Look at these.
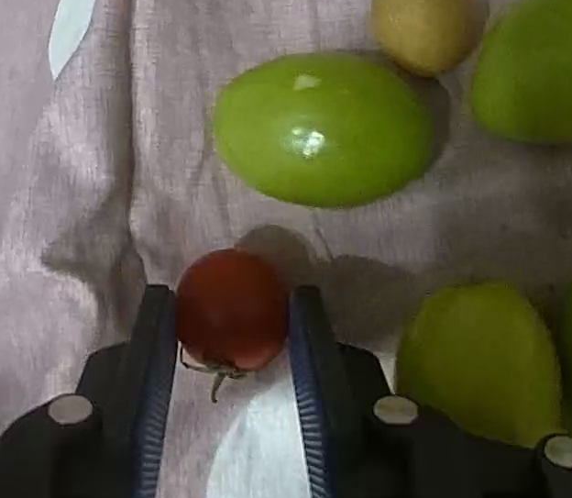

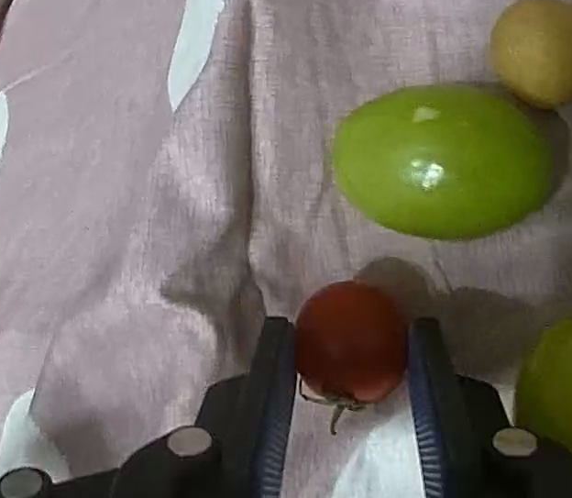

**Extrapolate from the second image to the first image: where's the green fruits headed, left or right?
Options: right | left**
left

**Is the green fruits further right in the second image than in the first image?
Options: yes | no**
yes

